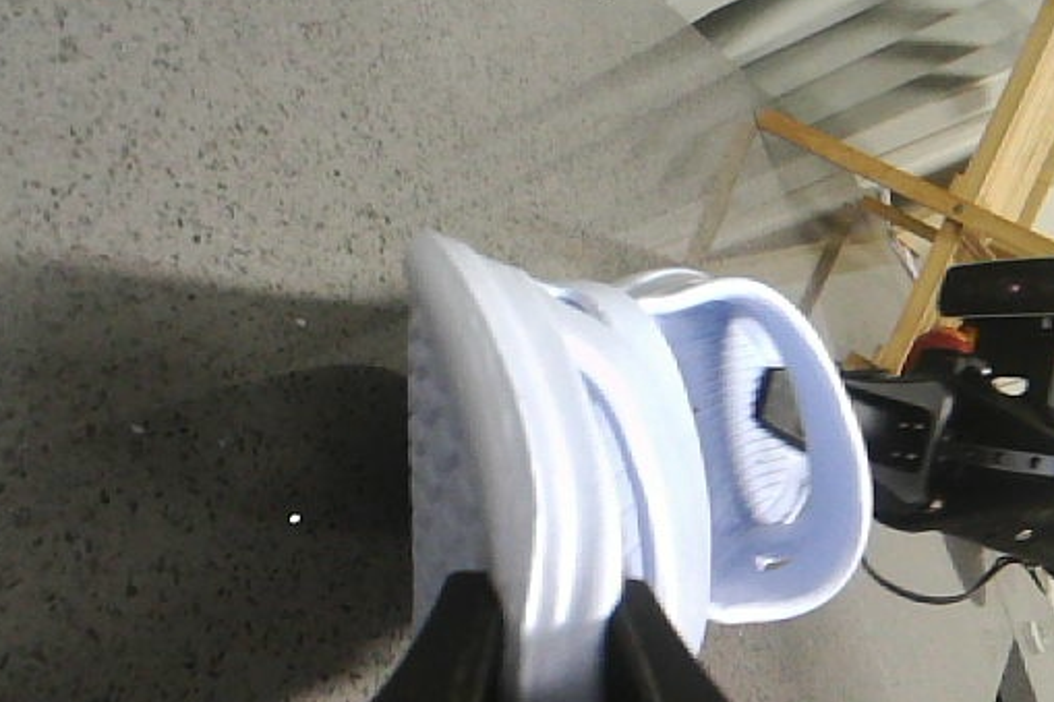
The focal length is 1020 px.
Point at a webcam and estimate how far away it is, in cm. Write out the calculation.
Position in the image: (1036, 288)
Endpoints: (1036, 317), (1037, 257)
Span in pixels = sqrt((1037 - 1036)^2 + (317 - 257)^2) = 60 px
Actual span ≈ 2.5 cm
Distance = focal length * actual span / span in pixels = 1020 * 2.5 / 60 = 42.5 cm
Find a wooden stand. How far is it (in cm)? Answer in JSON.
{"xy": [990, 141], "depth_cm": 82.3}
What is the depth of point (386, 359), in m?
0.31
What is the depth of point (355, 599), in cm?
26.8
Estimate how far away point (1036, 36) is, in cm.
81.3
